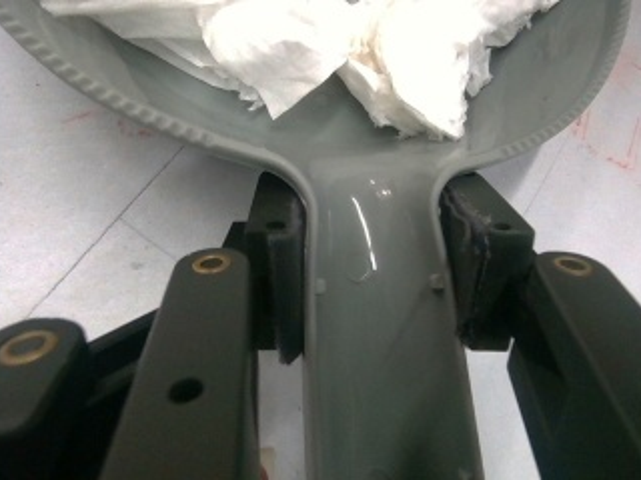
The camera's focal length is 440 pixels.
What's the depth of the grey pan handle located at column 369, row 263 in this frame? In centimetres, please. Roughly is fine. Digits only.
9
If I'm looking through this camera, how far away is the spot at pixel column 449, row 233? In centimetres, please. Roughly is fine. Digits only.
9
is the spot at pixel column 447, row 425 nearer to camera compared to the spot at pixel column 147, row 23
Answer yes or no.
Yes.
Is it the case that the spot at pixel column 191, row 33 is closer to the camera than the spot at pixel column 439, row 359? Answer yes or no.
No.
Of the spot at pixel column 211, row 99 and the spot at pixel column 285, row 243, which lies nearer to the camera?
spot at pixel column 285, row 243
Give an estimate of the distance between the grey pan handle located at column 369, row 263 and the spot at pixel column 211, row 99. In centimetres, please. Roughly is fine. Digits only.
6
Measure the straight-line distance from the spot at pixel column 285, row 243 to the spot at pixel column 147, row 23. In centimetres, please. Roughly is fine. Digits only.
6
